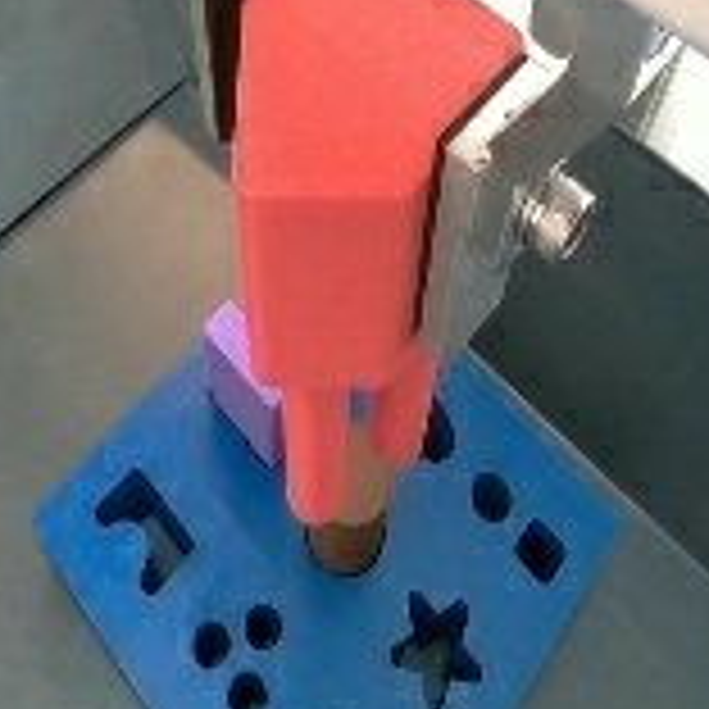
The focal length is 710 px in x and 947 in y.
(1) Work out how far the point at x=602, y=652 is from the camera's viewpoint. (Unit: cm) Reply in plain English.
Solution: The range from the camera to the point at x=602, y=652 is 41.9 cm.
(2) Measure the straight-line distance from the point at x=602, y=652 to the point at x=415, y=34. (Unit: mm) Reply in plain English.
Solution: The Euclidean distance from the point at x=602, y=652 to the point at x=415, y=34 measures 369 mm.
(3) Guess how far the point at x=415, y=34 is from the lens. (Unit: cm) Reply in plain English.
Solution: From the viewpoint of this photo, the point at x=415, y=34 is 11.8 cm away.
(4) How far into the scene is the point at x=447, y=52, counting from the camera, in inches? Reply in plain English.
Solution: The z-distance from the camera to the point at x=447, y=52 is 4.6 in.
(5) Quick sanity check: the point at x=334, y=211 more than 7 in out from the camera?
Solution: Nope.
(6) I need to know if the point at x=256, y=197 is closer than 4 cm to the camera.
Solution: Nope.
